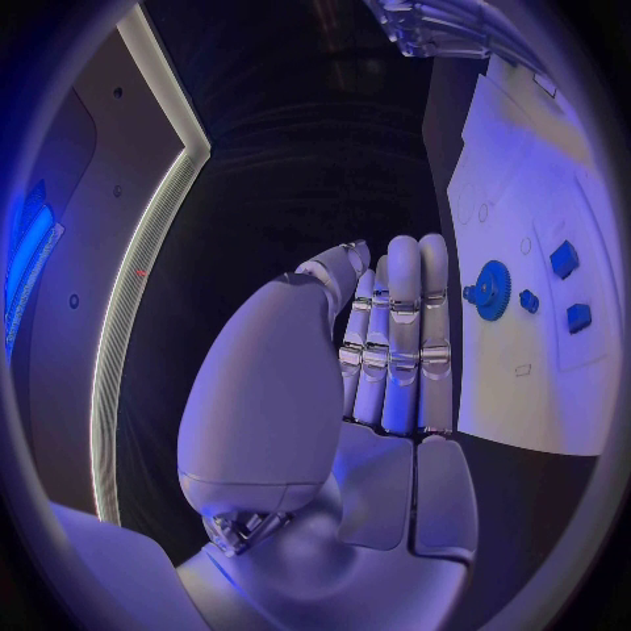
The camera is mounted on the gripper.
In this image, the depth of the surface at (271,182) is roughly 83.2 centimeters.
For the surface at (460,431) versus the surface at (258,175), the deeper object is the surface at (258,175).
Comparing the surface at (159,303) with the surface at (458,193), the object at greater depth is the surface at (159,303).
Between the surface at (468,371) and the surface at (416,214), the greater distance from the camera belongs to the surface at (416,214).
